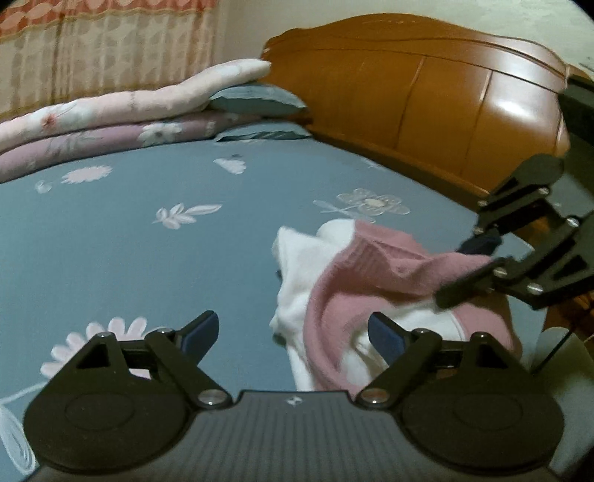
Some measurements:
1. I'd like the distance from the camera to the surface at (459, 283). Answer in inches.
About 6.1 inches.
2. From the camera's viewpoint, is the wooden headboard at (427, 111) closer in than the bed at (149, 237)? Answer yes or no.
No.
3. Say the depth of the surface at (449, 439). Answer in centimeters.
About 4.2 centimeters.
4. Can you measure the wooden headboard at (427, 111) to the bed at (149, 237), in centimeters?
About 87.4 centimeters.
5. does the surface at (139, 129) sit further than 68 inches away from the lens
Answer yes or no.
No.
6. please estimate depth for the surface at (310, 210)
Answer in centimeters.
About 52.1 centimeters.
